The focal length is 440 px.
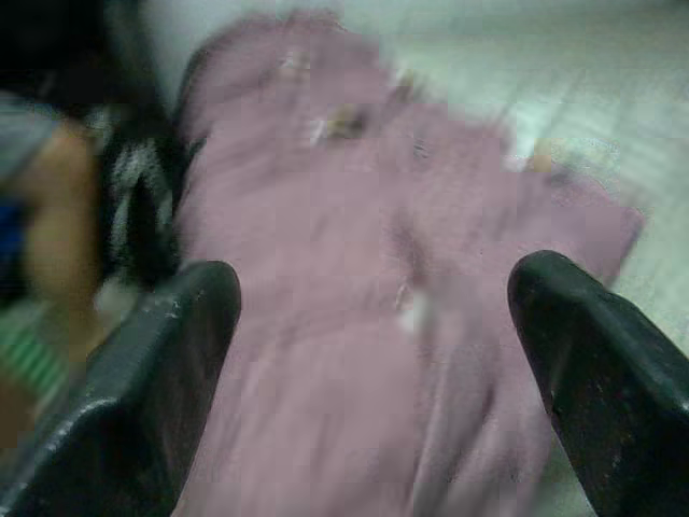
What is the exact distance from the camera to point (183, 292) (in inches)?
3.11

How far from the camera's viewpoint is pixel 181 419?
72 mm

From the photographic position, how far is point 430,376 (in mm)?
274

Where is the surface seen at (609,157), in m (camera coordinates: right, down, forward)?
(0.368, -0.140, 0.610)

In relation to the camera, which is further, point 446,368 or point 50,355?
point 50,355

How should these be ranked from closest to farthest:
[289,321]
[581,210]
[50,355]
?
[289,321], [581,210], [50,355]

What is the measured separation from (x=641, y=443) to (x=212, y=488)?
260mm

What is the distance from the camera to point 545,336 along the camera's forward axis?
0.087m

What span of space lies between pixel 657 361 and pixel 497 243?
0.308 m

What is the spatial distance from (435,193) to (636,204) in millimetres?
235

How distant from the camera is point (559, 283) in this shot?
8.4 centimetres

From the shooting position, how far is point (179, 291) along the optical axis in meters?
0.079

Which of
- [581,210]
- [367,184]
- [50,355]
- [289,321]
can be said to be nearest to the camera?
[289,321]

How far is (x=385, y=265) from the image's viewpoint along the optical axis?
1.330ft

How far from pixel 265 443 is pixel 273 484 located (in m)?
0.029

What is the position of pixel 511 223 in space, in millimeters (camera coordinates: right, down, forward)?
(143, -30, 380)

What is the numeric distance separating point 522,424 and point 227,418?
0.186 meters

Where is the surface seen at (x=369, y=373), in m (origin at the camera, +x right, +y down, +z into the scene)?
(0.016, 0.080, 0.306)

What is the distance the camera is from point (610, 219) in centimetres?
44.7

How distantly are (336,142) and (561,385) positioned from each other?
0.606m

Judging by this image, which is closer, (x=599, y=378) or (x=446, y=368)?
(x=599, y=378)

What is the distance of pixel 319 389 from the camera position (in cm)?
29.9

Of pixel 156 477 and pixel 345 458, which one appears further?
pixel 345 458
